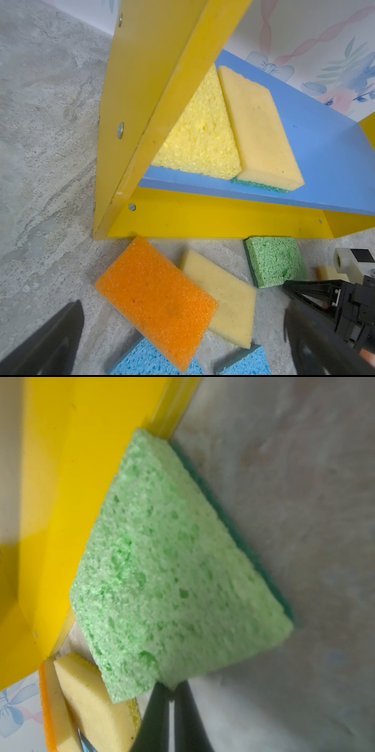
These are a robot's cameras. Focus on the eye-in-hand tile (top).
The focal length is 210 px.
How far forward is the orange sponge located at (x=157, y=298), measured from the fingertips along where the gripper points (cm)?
8.8cm more.
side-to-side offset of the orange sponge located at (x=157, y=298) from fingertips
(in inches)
1.0in to the left, approximately.
